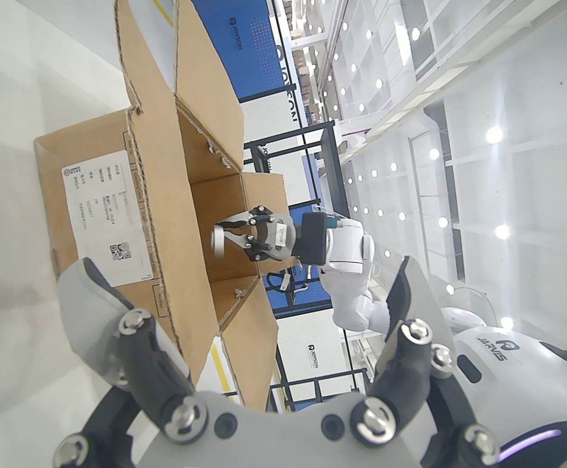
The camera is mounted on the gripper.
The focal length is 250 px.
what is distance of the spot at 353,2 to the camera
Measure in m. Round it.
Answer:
The depth is 5.28 metres.
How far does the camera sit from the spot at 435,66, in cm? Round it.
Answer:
Its depth is about 422 centimetres.
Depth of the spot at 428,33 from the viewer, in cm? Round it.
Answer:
That's 424 centimetres.
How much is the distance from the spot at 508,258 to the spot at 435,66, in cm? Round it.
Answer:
Approximately 346 centimetres.
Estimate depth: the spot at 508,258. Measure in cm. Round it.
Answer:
Its depth is about 411 centimetres.
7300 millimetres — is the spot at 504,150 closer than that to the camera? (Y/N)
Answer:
Y.
